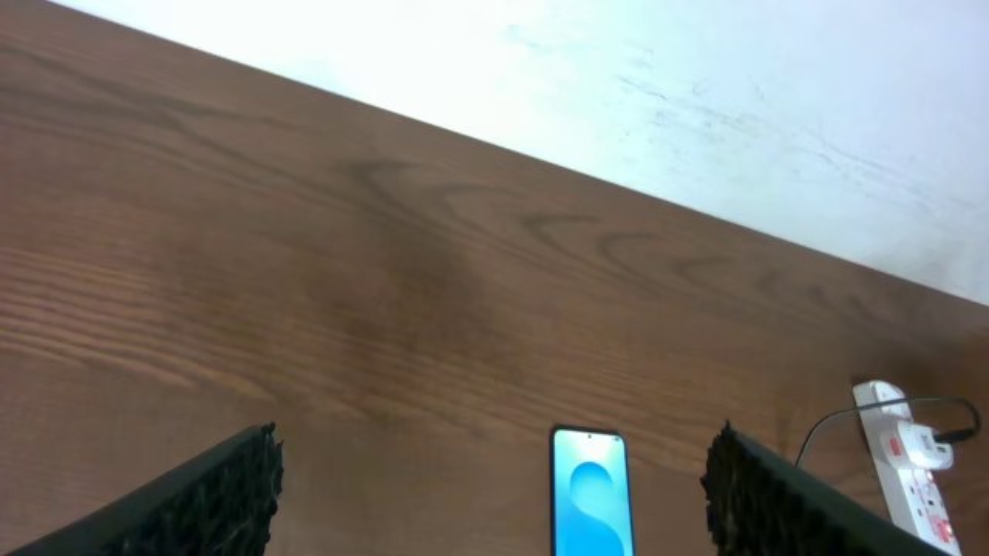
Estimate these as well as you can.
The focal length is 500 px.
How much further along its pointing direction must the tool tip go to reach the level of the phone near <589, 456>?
Approx. 27 centimeters
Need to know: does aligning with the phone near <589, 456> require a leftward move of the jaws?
No
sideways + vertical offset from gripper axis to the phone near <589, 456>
Right by 8 centimeters and down by 27 centimeters
